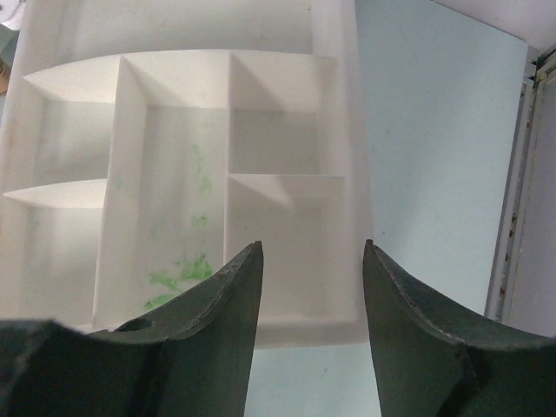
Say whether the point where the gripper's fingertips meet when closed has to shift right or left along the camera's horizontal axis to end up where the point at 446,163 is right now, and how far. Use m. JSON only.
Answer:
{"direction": "right", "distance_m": 0.204}

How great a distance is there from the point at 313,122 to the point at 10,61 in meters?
0.411

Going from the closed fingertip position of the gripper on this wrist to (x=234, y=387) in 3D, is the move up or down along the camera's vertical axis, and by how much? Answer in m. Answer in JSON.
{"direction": "down", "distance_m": 0.028}

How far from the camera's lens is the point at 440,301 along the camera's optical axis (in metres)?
0.086

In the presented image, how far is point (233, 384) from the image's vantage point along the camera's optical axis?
9.4 cm

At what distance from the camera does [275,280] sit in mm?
179

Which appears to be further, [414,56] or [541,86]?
[541,86]

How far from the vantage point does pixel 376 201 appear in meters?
0.444

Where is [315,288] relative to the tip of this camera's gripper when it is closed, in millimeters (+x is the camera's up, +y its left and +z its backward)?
(-21, -4, -28)

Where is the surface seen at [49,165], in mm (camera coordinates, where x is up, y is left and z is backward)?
(23, 121, -211)

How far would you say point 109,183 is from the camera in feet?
0.556

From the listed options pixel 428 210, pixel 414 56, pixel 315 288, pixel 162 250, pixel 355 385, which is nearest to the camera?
pixel 315 288

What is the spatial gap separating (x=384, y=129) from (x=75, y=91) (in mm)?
358

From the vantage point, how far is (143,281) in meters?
0.194

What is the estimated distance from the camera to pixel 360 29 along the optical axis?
0.503 meters

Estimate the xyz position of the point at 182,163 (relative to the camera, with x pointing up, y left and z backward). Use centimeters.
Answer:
(2.4, 5.0, -20.7)

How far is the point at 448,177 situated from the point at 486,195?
5.7 centimetres

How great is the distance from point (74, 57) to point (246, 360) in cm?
20.8

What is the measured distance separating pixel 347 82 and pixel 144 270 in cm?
13.6

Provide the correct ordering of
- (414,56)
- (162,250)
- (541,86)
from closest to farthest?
(162,250)
(414,56)
(541,86)

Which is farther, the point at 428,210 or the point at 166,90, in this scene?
the point at 428,210

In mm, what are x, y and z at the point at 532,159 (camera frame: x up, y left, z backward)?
(73, -376, -515)

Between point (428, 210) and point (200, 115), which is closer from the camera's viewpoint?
point (200, 115)

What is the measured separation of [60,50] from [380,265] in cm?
22.5

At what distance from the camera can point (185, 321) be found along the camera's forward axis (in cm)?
7.7

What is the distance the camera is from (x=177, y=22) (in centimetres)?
24.0

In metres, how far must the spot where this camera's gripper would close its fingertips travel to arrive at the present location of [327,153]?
0.062
